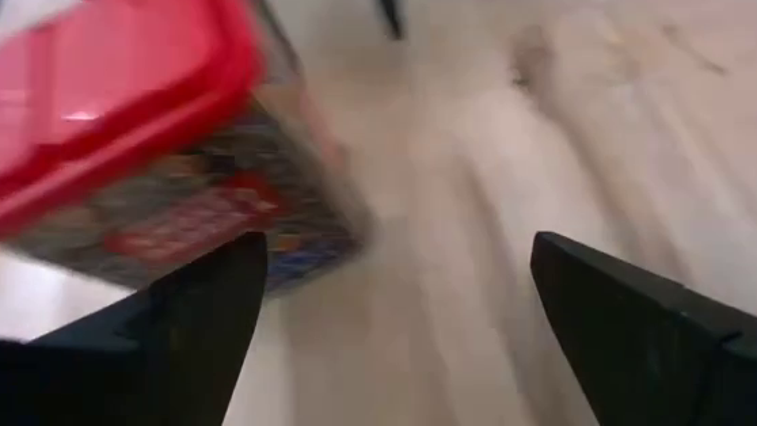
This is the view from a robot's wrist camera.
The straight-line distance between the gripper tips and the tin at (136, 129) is 6.7 centimeters.
